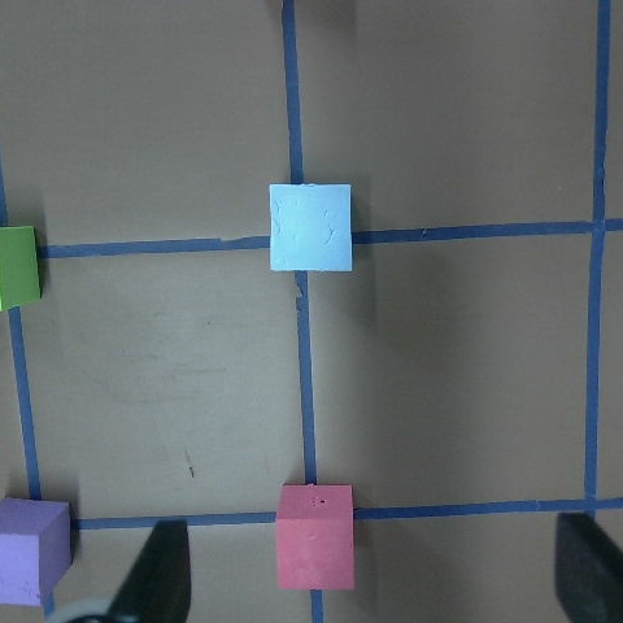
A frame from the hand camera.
Is the pink cube's width bigger than 100mm?
A. Yes
B. No
B
